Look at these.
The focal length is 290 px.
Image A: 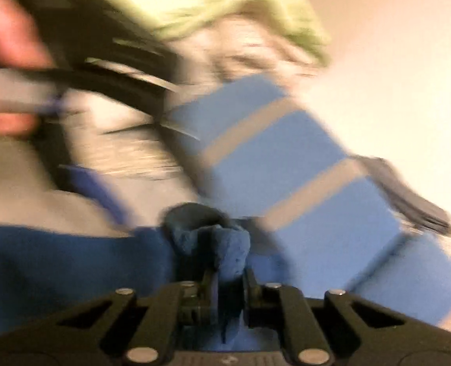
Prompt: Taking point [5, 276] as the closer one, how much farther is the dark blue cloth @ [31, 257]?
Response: 4.0 centimetres

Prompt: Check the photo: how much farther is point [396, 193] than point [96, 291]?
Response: 30.3 centimetres

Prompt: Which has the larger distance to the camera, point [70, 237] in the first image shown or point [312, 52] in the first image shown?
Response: Point [312, 52] in the first image shown

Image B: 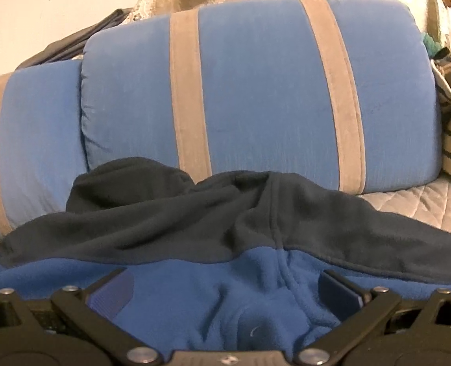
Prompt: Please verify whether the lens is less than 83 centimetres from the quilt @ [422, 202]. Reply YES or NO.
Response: YES

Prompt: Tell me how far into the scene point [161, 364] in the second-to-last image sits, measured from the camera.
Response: 5.1 centimetres

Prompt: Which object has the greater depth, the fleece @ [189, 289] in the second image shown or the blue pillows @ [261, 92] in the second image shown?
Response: The blue pillows

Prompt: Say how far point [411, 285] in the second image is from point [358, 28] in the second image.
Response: 36.2 centimetres

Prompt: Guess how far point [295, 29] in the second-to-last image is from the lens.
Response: 77.4 centimetres

